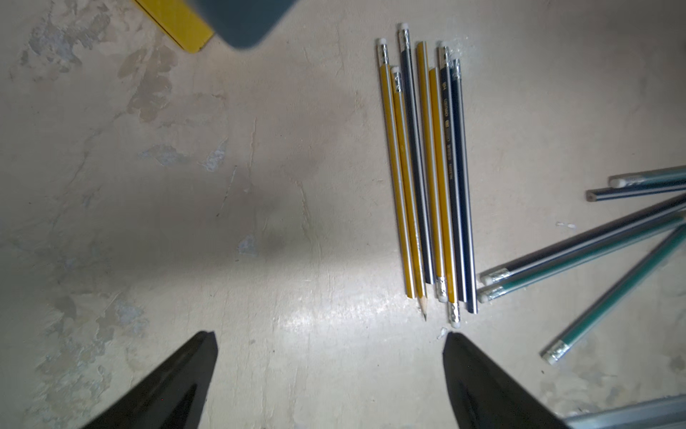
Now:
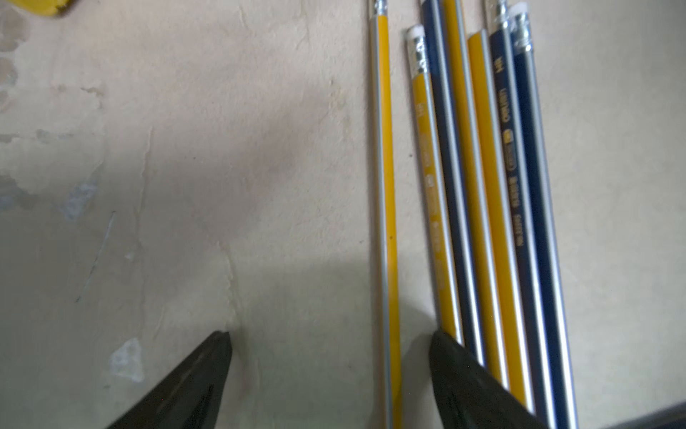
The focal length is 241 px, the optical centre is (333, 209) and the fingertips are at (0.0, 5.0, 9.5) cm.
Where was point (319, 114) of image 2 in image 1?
[350, 111]
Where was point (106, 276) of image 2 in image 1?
[233, 202]
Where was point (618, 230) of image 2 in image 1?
[500, 172]
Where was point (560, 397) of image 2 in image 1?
[467, 261]
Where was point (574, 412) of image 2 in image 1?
[473, 269]
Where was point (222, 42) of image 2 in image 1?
[294, 69]
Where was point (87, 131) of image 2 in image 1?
[217, 120]
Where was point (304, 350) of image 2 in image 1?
[343, 237]
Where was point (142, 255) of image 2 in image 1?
[253, 189]
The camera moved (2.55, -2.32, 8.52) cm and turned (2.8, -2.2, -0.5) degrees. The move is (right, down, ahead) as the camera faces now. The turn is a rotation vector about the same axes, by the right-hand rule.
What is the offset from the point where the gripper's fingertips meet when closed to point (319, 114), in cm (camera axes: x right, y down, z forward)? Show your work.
Same point in image 1: (350, 111)
Lens distortion: small
Without the rotation = (350, 111) rotated by (-2.8, 2.2, 0.5) degrees = (360, 124)
Shift in x = 360 - 319 = 41 px
Pixels from centre = 360 - 333 = 27 px
Depth = (focal length · move right - pixels from centre · move ahead) / shift = (241 · 2.55 - 27 · 8.52) / 41 = (614.55 - 230.04) / 41 = 384.51 / 41 = 9.4 cm
Right of the camera ≈ -0.6 cm
Down from the camera ≈ -3.4 cm
From the fingertips = (right, down, depth) - fingertips = (-0.6, -3.4, 9.4) - (0.0, 5.0, 9.5) = (-0.6, -8.4, -0.1) cm
Between the fingers? no
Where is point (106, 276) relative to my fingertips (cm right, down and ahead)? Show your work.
Same point in image 1: (233, 202)
Lens distortion: small
Without the rotation = (233, 202) rotated by (-2.8, 2.2, 0.5) degrees = (244, 213)
Shift in x = 244 - 106 = 138 px
Pixels from centre = 244 - 333 = -89 px
Depth = (focal length · move right - pixels from centre · move ahead) / shift = (241 · 2.55 - (-89) · 8.52) / 138 = (614.55 - (-758.28)) / 138 = 1372.83 / 138 = 9.9 cm
Right of the camera ≈ -9.4 cm
Down from the camera ≈ 2.6 cm
From the fingertips = (right, down, depth) - fingertips = (-9.4, 2.6, 9.9) - (0.0, 5.0, 9.5) = (-9.4, -2.4, 0.4) cm
Between the fingers? no
